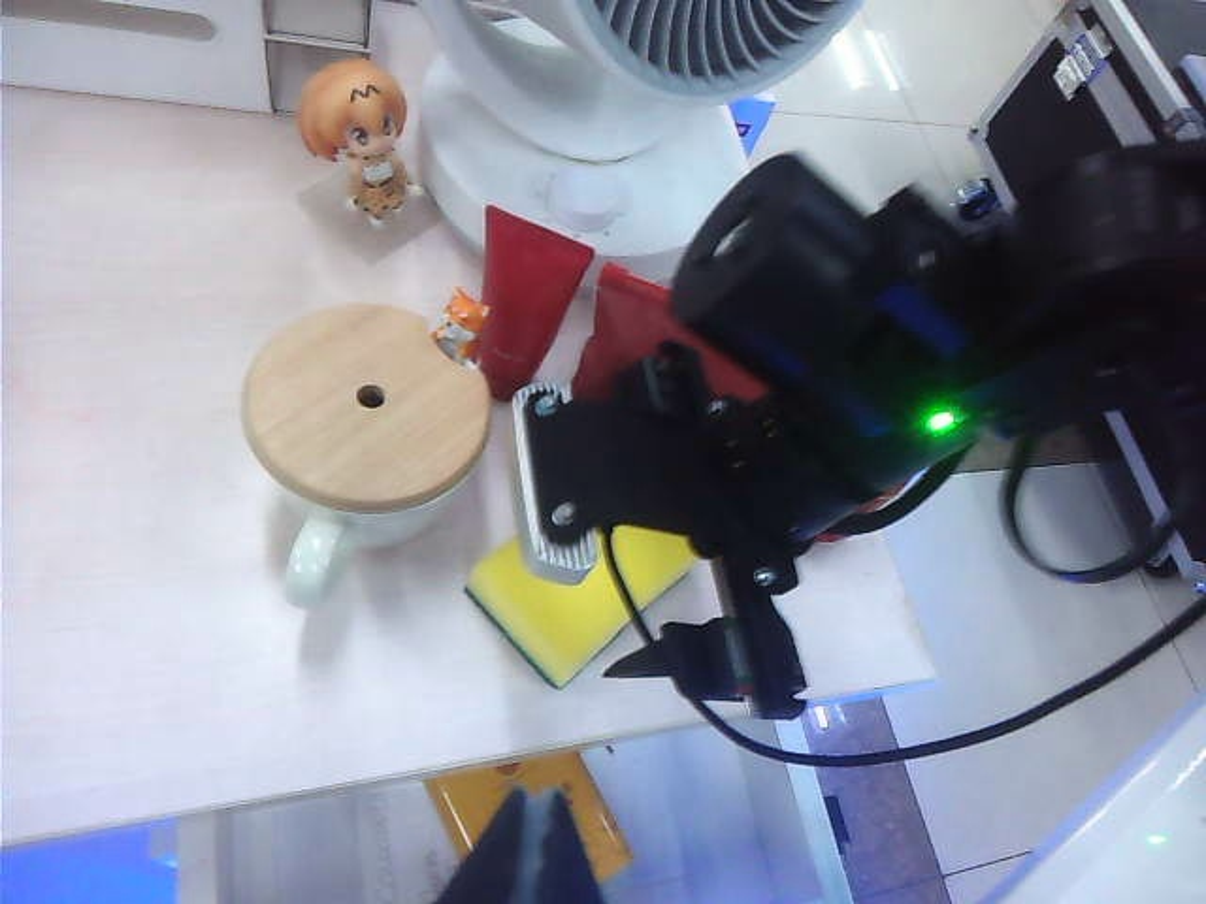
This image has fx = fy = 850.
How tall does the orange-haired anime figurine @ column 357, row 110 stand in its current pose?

about 9.8 cm

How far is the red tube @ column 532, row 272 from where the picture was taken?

about 40.8 cm

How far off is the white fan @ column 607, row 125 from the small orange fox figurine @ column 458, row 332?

about 19.6 cm

